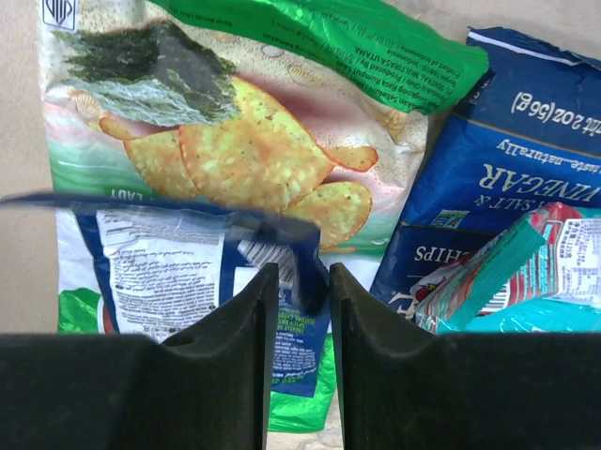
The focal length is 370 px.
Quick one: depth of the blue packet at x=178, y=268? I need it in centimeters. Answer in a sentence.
The depth of the blue packet at x=178, y=268 is 18.7 cm.
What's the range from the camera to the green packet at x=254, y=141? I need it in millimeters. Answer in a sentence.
In camera coordinates, the green packet at x=254, y=141 has a depth of 169 mm.
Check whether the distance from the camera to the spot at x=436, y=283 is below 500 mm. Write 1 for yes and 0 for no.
1
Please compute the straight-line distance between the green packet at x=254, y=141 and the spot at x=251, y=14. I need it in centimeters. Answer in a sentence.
From the green packet at x=254, y=141 to the spot at x=251, y=14 it is 5.2 cm.
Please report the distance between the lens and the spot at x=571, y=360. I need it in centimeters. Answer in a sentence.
The spot at x=571, y=360 lies at roughly 3.3 cm from the camera.
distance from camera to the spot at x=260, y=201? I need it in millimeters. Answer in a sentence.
The camera is separated from the spot at x=260, y=201 by 183 mm.
